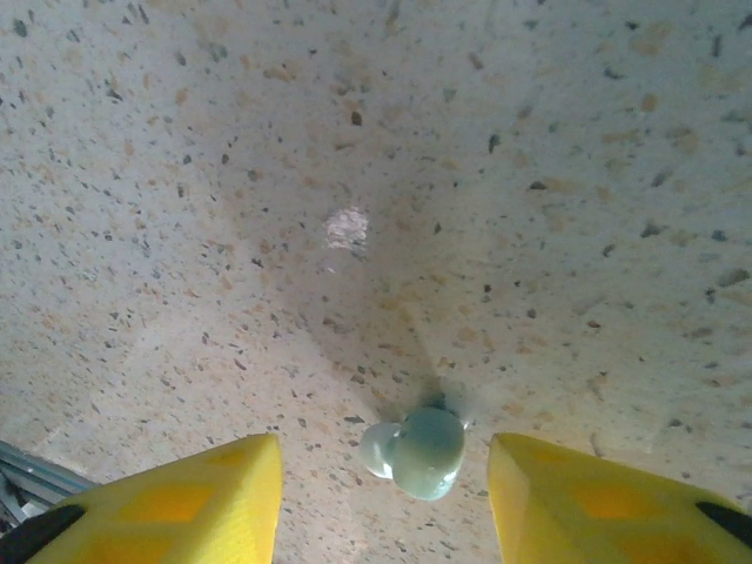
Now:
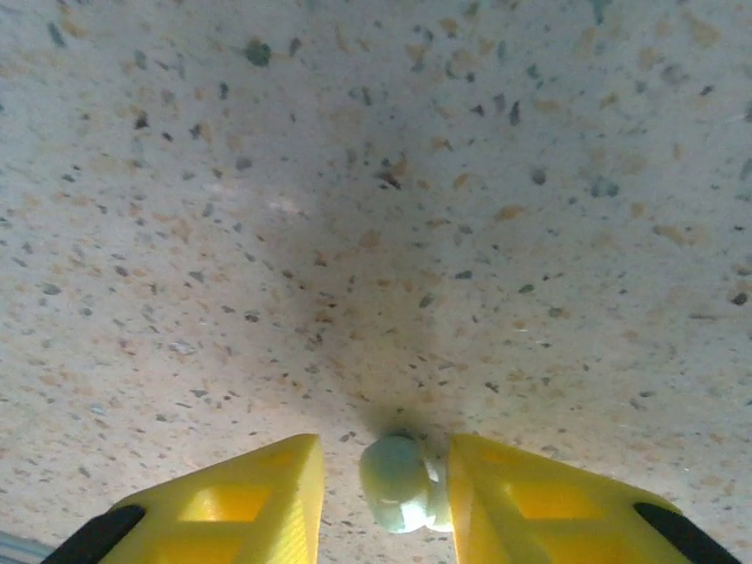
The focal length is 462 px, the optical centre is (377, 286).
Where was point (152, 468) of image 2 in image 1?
[123, 396]
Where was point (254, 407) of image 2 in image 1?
[144, 320]
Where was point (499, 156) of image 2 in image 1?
[153, 54]
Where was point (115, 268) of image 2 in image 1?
[36, 217]
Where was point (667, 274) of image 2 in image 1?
[293, 114]
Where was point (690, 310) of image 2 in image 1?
[328, 144]
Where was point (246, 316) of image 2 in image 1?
[104, 237]
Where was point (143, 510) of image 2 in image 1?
on the gripper
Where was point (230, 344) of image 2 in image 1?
[108, 265]
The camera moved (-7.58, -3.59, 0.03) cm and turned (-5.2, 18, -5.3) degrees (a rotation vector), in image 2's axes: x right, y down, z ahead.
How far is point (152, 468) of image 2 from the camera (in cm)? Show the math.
Same point in image 1: (123, 396)
Lens distortion: small
With the camera's turn undone = (123, 396) rotated by (5.2, -18, 5.3) degrees = (-118, 339)
Disparity in x = -118 − 152 = -270 px
Pixels from centre = -118 − 377 = -495 px
Depth = (focal length × move right − pixels from centre × move ahead) / disparity = (462 × (-7.58) − (-495) × 0.03) / (-270) = (-3501.96 − (-14.85)) / (-270) = -3487.11 / (-270) = 12.9 cm
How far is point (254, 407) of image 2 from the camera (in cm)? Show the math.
Same point in image 1: (144, 320)
Lens distortion: small
With the camera's turn undone = (144, 320) rotated by (5.2, -18, 5.3) degrees = (-82, 246)
Disparity in x = -82 − 254 = -336 px
Pixels from centre = -82 − 377 = -459 px
Depth = (focal length × move right − pixels from centre × move ahead) / disparity = (462 × (-7.58) − (-459) × 0.03) / (-336) = (-3501.96 − (-13.77)) / (-336) = -3488.19 / (-336) = 10.4 cm
